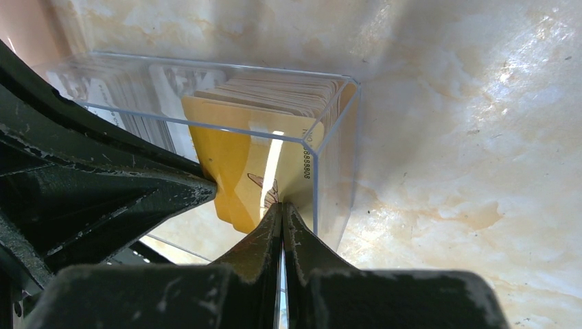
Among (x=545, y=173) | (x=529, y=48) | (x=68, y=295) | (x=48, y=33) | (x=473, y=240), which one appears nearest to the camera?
(x=68, y=295)

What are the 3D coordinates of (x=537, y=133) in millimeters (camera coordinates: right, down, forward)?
(100, -13, 119)

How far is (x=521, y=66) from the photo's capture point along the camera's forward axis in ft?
0.356

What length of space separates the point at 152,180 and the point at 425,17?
5.17 inches

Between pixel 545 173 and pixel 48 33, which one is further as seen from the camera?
pixel 48 33

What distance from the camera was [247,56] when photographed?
6.09 inches

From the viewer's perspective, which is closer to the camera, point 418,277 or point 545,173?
point 418,277

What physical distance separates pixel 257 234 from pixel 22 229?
8.0 centimetres

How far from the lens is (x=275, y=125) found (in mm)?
121

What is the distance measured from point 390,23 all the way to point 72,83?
0.178m

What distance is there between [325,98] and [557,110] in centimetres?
8.8

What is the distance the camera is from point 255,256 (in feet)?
0.268

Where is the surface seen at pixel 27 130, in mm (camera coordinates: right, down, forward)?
(-75, -10, 83)

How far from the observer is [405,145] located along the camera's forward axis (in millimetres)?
146

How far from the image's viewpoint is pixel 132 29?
177mm

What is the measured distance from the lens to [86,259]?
0.421 ft

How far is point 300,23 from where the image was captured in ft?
0.439

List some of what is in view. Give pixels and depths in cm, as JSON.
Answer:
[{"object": "polished marble-look tabletop", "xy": [480, 103], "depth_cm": 12.1}]
